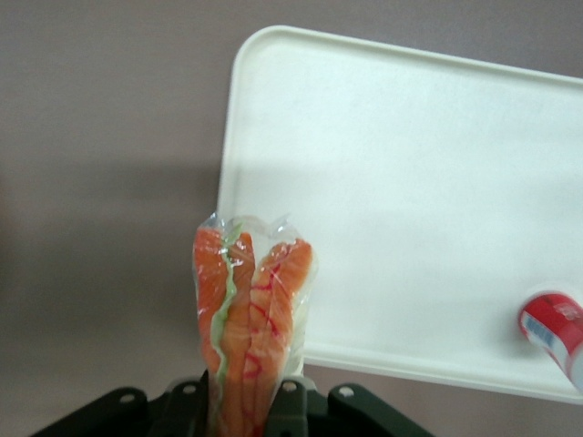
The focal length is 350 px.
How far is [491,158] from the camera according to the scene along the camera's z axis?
282mm

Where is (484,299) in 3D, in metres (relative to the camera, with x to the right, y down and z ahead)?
(0.170, 0.069, 0.314)

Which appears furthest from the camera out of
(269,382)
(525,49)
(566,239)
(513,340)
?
(513,340)

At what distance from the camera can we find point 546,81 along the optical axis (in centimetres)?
26.7

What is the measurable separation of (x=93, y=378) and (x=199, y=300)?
0.908 ft

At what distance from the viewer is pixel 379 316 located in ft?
1.049

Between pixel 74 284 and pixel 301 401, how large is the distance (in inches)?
11.54

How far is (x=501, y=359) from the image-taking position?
330mm

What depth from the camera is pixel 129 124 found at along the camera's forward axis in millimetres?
282

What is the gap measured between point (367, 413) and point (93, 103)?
0.964ft

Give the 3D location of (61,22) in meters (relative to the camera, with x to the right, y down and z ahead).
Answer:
(-0.174, -0.150, 0.263)

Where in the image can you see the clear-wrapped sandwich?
(250,314)

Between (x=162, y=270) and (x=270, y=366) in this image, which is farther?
(x=162, y=270)

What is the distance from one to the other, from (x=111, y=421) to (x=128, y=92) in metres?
0.252

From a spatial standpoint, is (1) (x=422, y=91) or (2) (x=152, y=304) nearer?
(1) (x=422, y=91)

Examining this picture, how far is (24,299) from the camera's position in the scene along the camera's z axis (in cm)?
32.5

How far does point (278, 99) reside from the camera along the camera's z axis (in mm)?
272

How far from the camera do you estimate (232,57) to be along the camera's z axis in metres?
0.267
